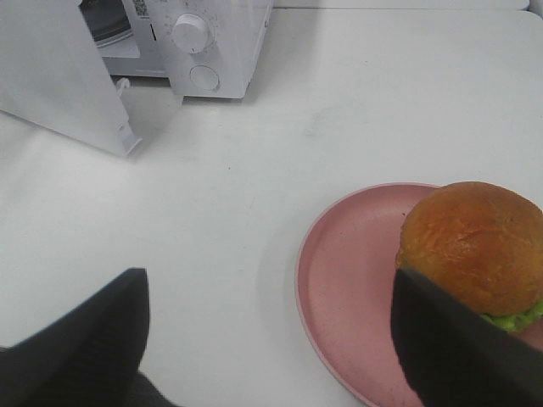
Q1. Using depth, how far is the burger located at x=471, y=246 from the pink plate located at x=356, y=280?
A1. 114mm

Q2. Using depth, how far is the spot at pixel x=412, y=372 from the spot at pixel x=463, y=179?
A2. 378mm

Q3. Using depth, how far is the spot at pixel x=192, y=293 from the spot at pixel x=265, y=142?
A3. 198mm

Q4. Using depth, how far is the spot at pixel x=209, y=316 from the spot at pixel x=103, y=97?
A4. 237mm

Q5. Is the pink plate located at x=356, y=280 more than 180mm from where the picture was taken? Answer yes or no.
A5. yes

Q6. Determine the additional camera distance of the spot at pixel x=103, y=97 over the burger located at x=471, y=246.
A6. 137mm

